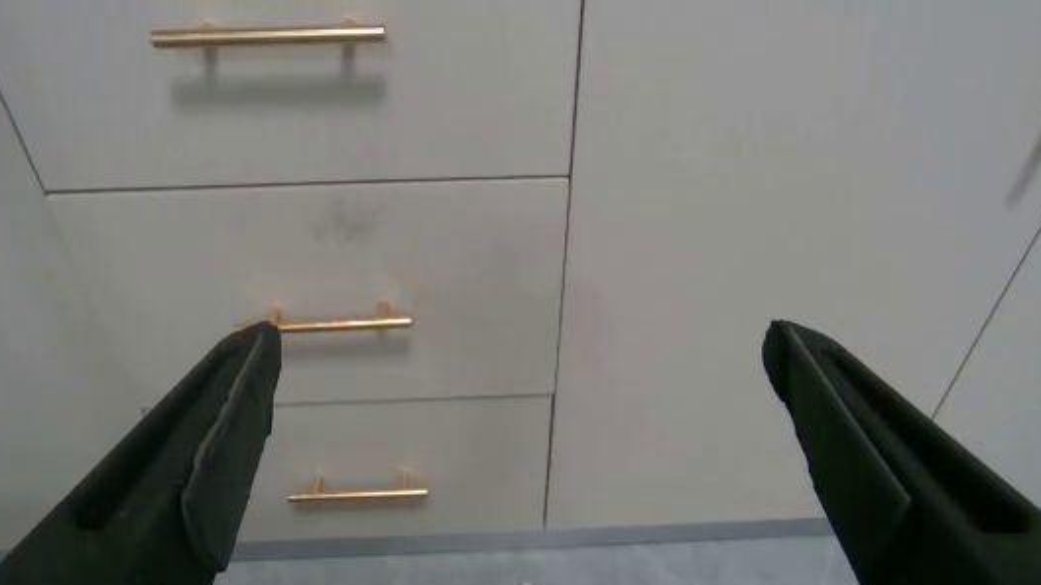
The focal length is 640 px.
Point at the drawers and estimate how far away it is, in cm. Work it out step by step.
Position in the image: (315, 119)
Edges: (6, 95), (567, 95)
Apparent size = 567 - 6 = 561 px
Real size ≈ 39.9 cm
Distance = focal length · real size / apparent size = 640 · 39.9 / 561 = 45.5 cm
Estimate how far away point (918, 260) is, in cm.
57.3
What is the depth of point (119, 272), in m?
0.541
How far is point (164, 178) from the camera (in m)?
0.491
